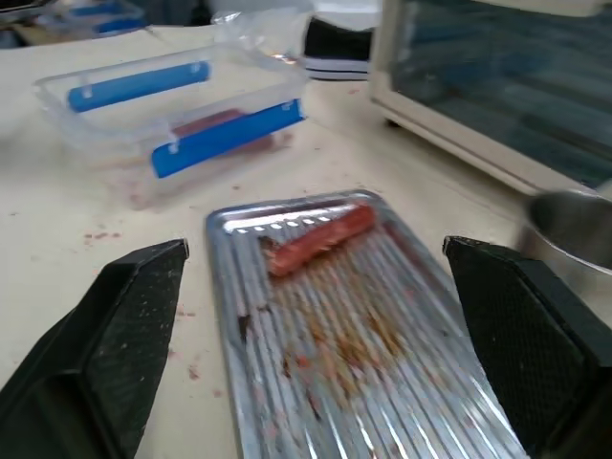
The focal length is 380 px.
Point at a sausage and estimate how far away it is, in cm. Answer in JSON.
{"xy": [320, 240], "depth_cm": 25.0}
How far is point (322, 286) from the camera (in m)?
0.240
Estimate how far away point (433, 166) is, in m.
0.371
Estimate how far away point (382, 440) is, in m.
0.168
